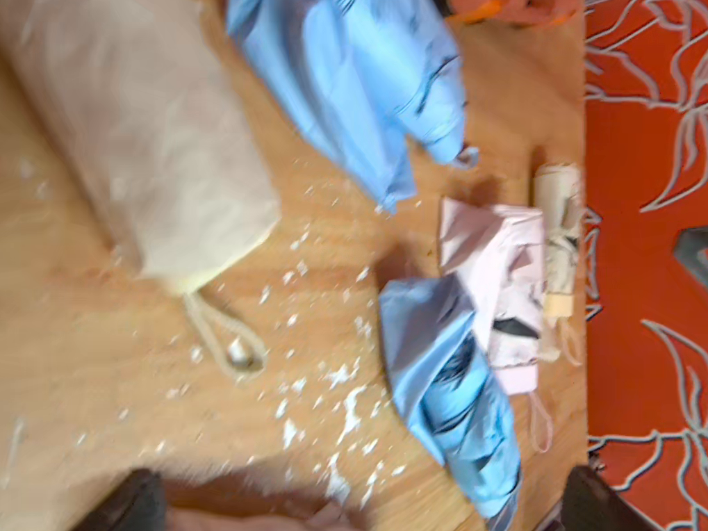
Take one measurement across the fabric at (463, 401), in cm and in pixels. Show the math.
Physical size: about 7.0 cm
Opposite edges: (406, 423), (501, 388)
Size in the image = sqrt((501 - 406)^2 + (423 - 388)^2) = 101 px
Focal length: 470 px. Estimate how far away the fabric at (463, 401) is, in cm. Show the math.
Distance = focal length * physical size / size in the image = 470 * 7.0 / 101 = 32.6 cm
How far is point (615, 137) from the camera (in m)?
0.782
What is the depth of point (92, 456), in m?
0.181
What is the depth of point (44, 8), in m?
0.137
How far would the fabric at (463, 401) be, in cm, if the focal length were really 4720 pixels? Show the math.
Distance = focal length * physical size / size in the image = 4720 * 7.0 / 101 = 327.1 cm
